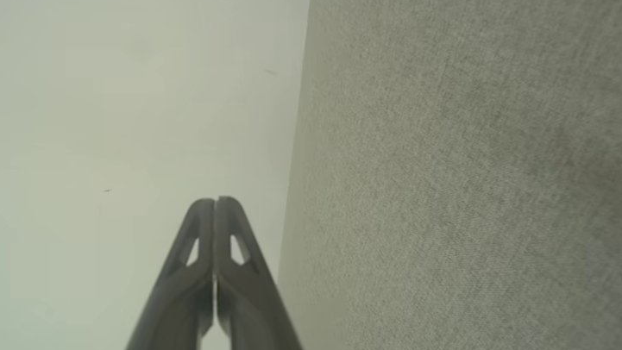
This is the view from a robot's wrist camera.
1. the camera and the point at (495, 271) more than 40 cm apart? Yes or no?
No
2. Between the point at (585, 314) and the point at (470, 324), which is further from where the shot was taken?
The point at (470, 324)
3. Compare the depth of the point at (498, 263) and the point at (442, 317). Which is farther?
The point at (442, 317)
